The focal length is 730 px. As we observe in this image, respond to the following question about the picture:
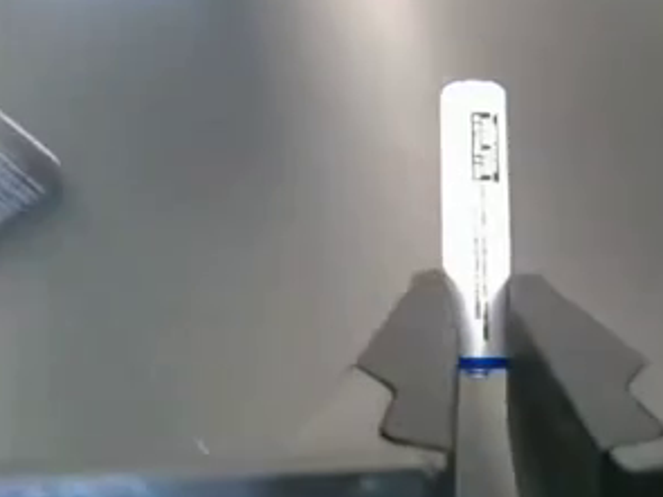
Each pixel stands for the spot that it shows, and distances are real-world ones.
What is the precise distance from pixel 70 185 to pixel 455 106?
132mm

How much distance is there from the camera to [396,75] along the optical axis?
0.688 feet

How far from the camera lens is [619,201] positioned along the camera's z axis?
0.177 meters

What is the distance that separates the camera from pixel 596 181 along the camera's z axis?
182 millimetres

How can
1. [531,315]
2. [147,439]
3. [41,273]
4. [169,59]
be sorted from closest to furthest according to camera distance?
1. [531,315]
2. [147,439]
3. [41,273]
4. [169,59]

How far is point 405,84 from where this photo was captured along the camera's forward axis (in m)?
0.208

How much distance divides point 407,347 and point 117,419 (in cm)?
10.6

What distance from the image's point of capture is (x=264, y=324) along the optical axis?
176 mm

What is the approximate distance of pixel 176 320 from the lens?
18.0cm

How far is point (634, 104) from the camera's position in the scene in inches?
7.55

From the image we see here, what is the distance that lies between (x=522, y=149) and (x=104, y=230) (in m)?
0.113

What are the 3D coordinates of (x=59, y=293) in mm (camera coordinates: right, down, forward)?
(-67, 11, 189)

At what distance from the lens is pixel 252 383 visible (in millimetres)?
169

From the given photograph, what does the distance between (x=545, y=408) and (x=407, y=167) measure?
0.121m

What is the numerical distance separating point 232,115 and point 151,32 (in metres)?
0.048

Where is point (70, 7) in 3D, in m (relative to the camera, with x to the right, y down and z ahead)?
(-0.087, -0.081, 0.246)

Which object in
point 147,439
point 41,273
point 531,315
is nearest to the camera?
point 531,315

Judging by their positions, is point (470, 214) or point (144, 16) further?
point (144, 16)

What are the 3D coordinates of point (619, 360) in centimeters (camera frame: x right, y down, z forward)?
(3.2, 1.2, 7.8)

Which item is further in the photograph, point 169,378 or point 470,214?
point 169,378

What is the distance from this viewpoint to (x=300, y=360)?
0.557 ft

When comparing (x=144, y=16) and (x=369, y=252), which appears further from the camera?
(x=144, y=16)

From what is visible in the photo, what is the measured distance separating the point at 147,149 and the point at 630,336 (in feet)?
0.451
